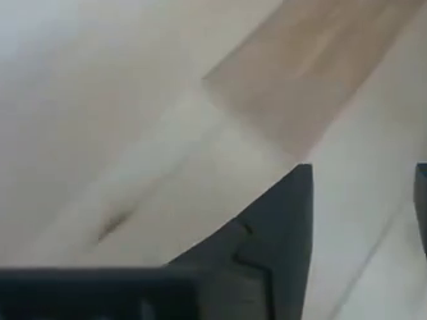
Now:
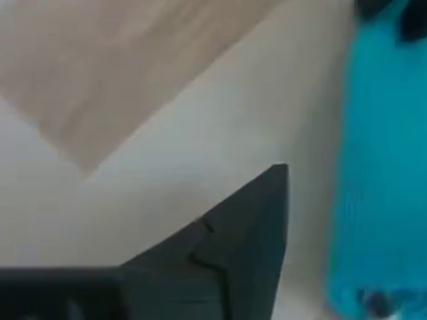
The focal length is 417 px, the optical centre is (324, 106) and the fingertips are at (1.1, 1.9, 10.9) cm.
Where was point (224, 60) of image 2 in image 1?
[371, 79]
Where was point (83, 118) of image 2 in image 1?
[286, 129]
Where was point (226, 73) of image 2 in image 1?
[374, 89]
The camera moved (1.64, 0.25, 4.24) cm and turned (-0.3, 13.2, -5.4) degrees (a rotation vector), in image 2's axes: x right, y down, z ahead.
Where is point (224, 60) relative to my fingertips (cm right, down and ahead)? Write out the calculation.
In image 1: (371, 79)
Lens distortion: small
Without the rotation = (371, 79) rotated by (0.3, -13.2, 5.4) degrees = (277, 77)
Disparity in x = 277 - 224 = 53 px
Pixels from centre = 277 - 324 = -47 px
Depth = (focal length * move right - pixels from centre * move ahead) / disparity = (417 * 1.64 - (-47) * 4.24) / 53 = (683.88 - (-199.28)) / 53 = 883.16 / 53 = 16.7 cm
Right of the camera = (x - centre x) * depth / focal length = (224 - 324) * 16.7 / 417 = -4.0 cm
Down from the camera = (y - centre y) * depth / focal length = (60 - 106) * 16.7 / 417 = -1.8 cm
Offset = (right, down, depth) - fingertips = (-4.0, -1.8, 16.7) - (1.1, 1.9, 10.9) = (-5.1, -3.7, 5.8) cm
Between the fingers? no
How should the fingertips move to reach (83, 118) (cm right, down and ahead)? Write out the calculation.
In image 1: (286, 129)
Lens distortion: small
Without the rotation = (286, 129) rotated by (0.3, -13.2, 5.4) degrees = (183, 119)
Disparity in x = 183 - 83 = 100 px
Pixels from centre = 183 - 324 = -141 px
Depth = (focal length * move right - pixels from centre * move ahead) / disparity = (417 * 1.64 - (-141) * 4.24) / 100 = (683.88 - (-597.84)) / 100 = 1281.72 / 100 = 12.8 cm
Right of the camera = (x - centre x) * depth / focal length = (83 - 324) * 12.8 / 417 = -7.4 cm
Down from the camera = (y - centre y) * depth / focal length = (118 - 106) * 12.8 / 417 = 0.4 cm
Offset = (right, down, depth) - fingertips = (-7.4, 0.4, 12.8) - (1.1, 1.9, 10.9) = (-8.5, -1.5, 1.9) cm
Between the fingers? no
